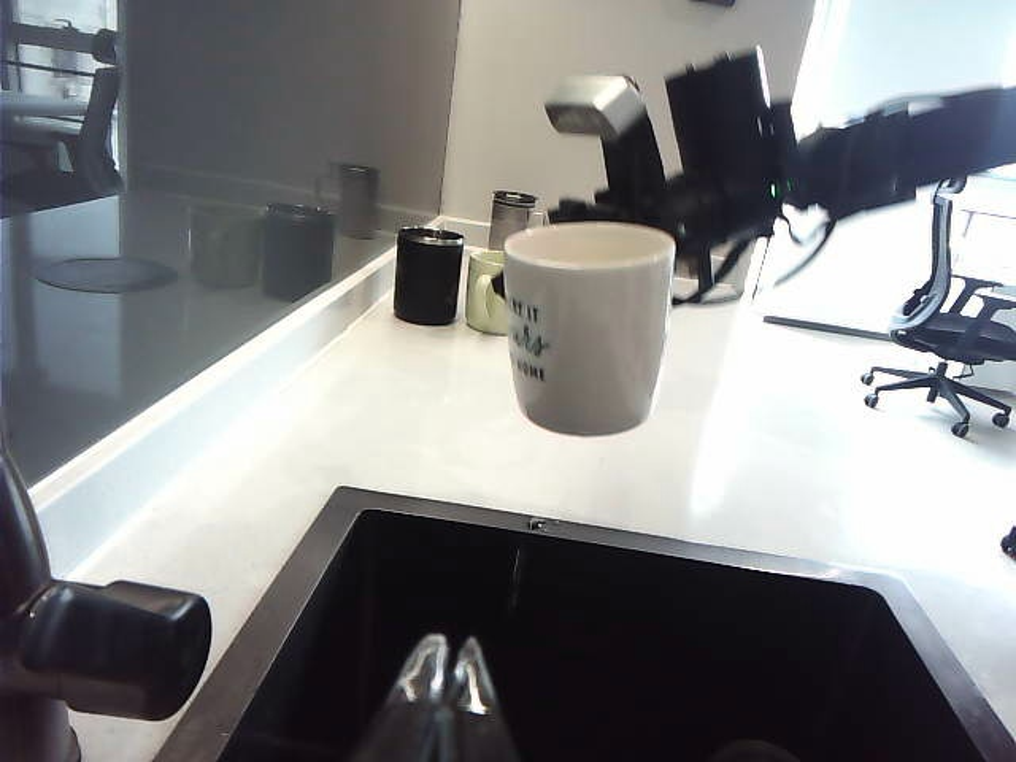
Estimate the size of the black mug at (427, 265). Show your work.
Physical span ≈ 12.0 cm
Endpoints: (422, 324), (431, 229)
Apparent span = √((431 - 422)² + (324 - 229)²) = 95 px
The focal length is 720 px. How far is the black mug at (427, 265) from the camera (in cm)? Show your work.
Distance = focal length × physical span / apparent span = 720 × 12.0 / 95 = 90.9 cm
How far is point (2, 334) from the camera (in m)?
0.348
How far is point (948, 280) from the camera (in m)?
3.053
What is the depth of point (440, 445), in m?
0.616
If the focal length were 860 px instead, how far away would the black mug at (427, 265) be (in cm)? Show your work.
Distance = focal length × physical span / apparent span = 860 × 12.0 / 95 = 108.6 cm
